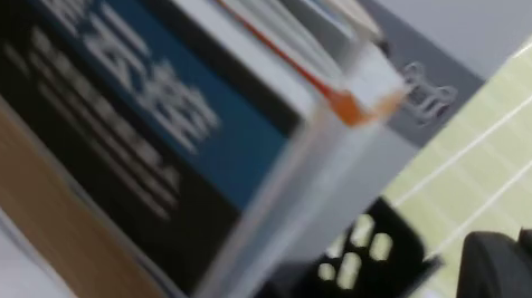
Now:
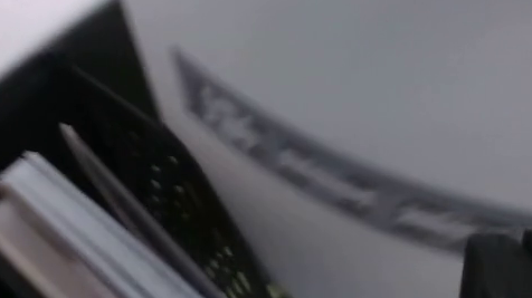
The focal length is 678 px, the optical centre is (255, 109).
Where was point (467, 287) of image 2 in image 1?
on the gripper
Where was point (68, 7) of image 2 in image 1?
out of view
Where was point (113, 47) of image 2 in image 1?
out of view
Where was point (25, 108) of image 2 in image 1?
out of view
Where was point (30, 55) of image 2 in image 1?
out of view
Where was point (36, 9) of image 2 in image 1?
out of view
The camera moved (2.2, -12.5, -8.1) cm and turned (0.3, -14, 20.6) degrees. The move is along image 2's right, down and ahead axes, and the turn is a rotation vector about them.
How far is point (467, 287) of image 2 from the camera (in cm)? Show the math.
Same point in image 1: it moves with the camera, so can't triangulate
Depth ~ 11.4 cm
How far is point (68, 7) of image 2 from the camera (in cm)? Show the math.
Same point in image 1: out of view, so can't triangulate
Depth ~ 34.3 cm
